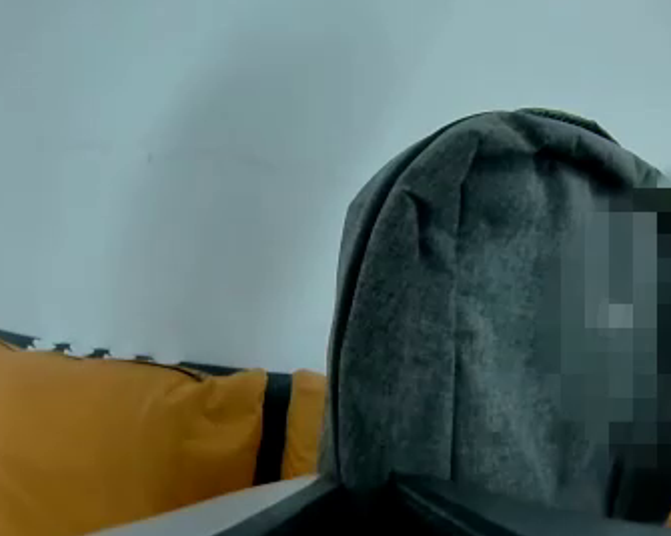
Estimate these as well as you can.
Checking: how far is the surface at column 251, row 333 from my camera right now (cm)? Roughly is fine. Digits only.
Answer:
44
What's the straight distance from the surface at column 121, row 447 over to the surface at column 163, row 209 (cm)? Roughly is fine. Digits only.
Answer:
30
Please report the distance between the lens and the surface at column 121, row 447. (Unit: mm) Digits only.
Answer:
244
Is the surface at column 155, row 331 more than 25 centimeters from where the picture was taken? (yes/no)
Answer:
yes
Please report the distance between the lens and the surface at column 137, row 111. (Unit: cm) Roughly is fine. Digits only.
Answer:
36
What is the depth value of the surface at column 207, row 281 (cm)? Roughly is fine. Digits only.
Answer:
42
